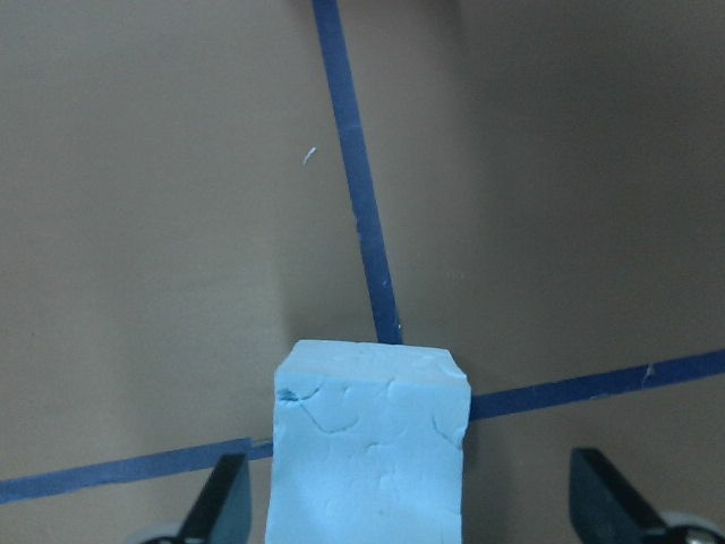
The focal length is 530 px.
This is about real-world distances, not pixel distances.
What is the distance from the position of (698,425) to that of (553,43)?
0.539 feet

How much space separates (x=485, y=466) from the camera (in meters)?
0.22

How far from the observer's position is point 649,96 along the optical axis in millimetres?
206

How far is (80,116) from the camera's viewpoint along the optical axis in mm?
212

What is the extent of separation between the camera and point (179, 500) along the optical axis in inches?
8.65

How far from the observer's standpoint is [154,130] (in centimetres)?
21.2

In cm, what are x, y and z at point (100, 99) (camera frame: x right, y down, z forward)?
(-10.7, -7.1, 21.1)

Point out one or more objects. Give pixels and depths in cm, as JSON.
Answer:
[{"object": "pale sky-blue foam cube", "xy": [369, 449], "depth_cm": 15.5}]

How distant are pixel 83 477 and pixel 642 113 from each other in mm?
272

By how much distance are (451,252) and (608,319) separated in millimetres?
69

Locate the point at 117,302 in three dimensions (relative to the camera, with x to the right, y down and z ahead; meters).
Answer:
(-0.102, 0.011, 0.216)

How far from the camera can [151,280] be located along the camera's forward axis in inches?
8.46

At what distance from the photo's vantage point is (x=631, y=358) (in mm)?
212

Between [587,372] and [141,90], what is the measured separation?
0.698 feet

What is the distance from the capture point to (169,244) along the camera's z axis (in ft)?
0.70
